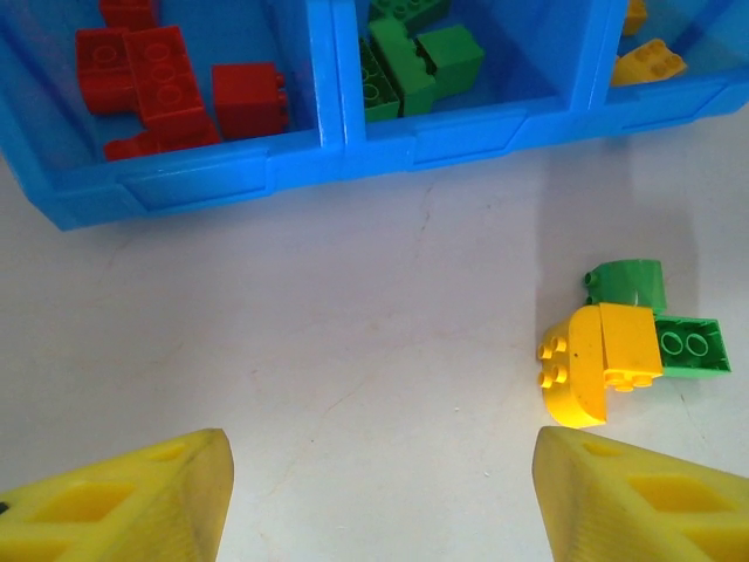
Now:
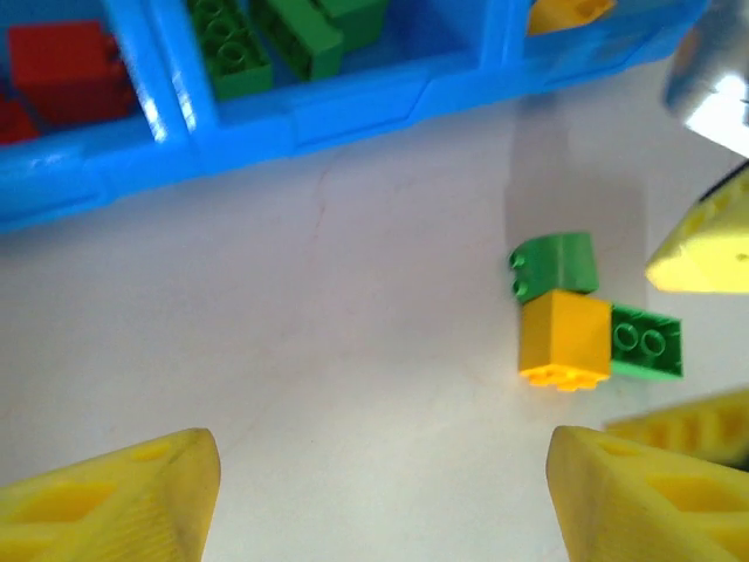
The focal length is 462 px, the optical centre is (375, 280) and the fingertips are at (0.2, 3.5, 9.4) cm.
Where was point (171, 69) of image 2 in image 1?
[341, 94]
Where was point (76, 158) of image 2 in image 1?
[259, 156]
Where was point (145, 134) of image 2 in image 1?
[313, 141]
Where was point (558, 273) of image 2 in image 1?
[631, 294]
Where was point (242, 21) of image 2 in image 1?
[375, 68]
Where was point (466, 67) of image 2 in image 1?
[557, 109]
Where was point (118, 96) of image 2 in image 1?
[280, 118]
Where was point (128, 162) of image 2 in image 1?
[296, 162]
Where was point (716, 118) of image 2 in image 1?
out of view
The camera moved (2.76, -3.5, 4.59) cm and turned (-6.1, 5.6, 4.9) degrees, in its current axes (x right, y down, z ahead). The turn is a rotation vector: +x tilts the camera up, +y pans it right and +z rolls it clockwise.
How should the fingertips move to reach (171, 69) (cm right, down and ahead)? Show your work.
In image 1: (341, 94)
Lens distortion: small
Without the rotation = (341, 94) rotated by (6.1, -5.6, -4.9) degrees = (273, 37)
Parallax in x = 273 - 171 = 102 px
Pixels from centre = 273 - 375 = -102 px
Depth = (focal length * move right - pixels from centre * move ahead) / parallax = (462 * 2.76 - (-102) * 4.59) / 102 = (1275.12 - (-468.18)) / 102 = 1743.3 / 102 = 17.1 cm
Right of the camera = (x - centre x) * depth / focal length = (171 - 375) * 17.1 / 462 = -7.6 cm
Down from the camera = (y - centre y) * depth / focal length = (69 - 280) * 17.1 / 462 = -7.8 cm
Offset = (right, down, depth) - fingertips = (-7.6, -7.8, 17.1) - (0.2, 3.5, 9.4) = (-7.8, -11.3, 7.7) cm
Between the fingers? no
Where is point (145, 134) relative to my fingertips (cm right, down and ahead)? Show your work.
In image 1: (313, 141)
Lens distortion: small
Without the rotation = (313, 141) rotated by (6.1, -5.6, -4.9) degrees = (248, 90)
Parallax in x = 248 - 145 = 103 px
Pixels from centre = 248 - 375 = -127 px
Depth = (focal length * move right - pixels from centre * move ahead) / parallax = (462 * 2.76 - (-127) * 4.59) / 103 = (1275.12 - (-582.93)) / 103 = 1858.05 / 103 = 18.0 cm
Right of the camera = (x - centre x) * depth / focal length = (145 - 375) * 18.0 / 462 = -9.0 cm
Down from the camera = (y - centre y) * depth / focal length = (134 - 280) * 18.0 / 462 = -5.7 cm
Offset = (right, down, depth) - fingertips = (-9.0, -5.7, 18.0) - (0.2, 3.5, 9.4) = (-9.2, -9.2, 8.6) cm
Between the fingers? no
